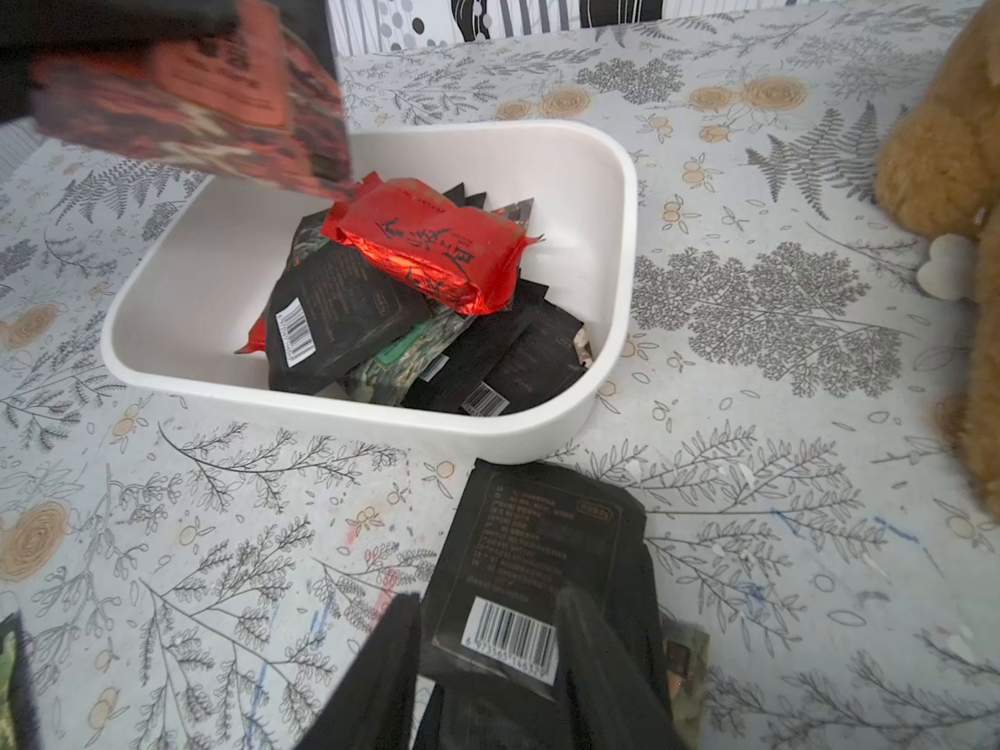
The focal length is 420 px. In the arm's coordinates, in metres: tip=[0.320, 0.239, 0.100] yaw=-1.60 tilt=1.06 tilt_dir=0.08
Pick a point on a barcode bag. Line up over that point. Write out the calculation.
Barcode bag: at (536, 545)
Going straight down, the gripper lands at: (527, 638)
Error right in the picture ≈ 0.004 m
Error up in the picture ≈ 0.031 m
Picture right, in the arm's axes = (cos(yaw), sin(yaw)) = (cos(-1.60), sin(-1.60)) = (-0.029, -1.000)
Picture up, in the arm's axes = (-sin(yaw), cos(yaw)) = (1.000, -0.029)
Move = error right × picture right + error up × picture up = 0.004 × (-0.029, -1.000) + 0.031 × (1.000, -0.029) = (0.031, -0.005) m
Target = tip + move = (0.320, 0.239) + (0.031, -0.005) = (0.351, 0.234) m
Distance to move = √(0.031² + (-0.005)²) = 0.031 m
Lined up before the move (within 0.02 m)? 0.031 ≥ 0.02, so no
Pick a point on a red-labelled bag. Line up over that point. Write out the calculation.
Red-labelled bag: at (186, 92)
Going straight down, the gripper lands at: (527, 638)
Error right in the picture ≈ -0.080 m
Error up in the picture ≈ 0.121 m
Picture right, in the arm's axes = (cos(yaw), sin(yaw)) = (cos(-1.60), sin(-1.60)) = (-0.029, -1.000)
Picture up, in the arm's axes = (-sin(yaw), cos(yaw)) = (1.000, -0.029)
Move = error right × picture right + error up × picture up = -0.080 × (-0.029, -1.000) + 0.121 × (1.000, -0.029) = (0.123, 0.076) m
Target = tip + move = (0.320, 0.239) + (0.123, 0.076) = (0.443, 0.315) m
Distance to move = √(0.123² + 0.076²) = 0.145 m
Lined up before the move (within 0.02 m)? 0.145 ≥ 0.02, so no
